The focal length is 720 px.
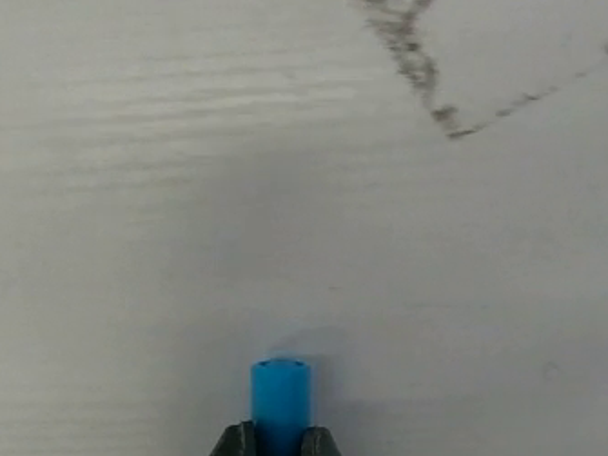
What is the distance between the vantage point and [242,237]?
0.151m

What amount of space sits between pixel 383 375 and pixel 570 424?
0.045 metres

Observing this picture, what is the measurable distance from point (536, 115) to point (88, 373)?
11.0cm

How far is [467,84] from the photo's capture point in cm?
15.4

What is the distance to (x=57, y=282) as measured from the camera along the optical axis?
0.488 feet

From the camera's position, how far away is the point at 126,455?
15.2 cm

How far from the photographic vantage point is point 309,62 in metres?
0.151

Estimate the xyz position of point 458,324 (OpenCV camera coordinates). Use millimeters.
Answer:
(34, 21, 156)

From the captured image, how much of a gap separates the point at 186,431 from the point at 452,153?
8.3 cm

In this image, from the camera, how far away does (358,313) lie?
0.154 meters

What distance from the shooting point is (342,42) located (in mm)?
151

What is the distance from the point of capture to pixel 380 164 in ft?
0.502

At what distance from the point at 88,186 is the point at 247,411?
59 millimetres

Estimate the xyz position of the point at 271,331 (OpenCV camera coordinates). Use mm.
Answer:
(-7, 22, 153)

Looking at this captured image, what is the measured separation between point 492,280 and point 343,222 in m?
0.035

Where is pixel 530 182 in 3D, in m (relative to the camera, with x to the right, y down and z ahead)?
(0.048, -0.009, 0.156)

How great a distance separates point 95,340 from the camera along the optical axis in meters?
0.150

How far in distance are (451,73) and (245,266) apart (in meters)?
0.058
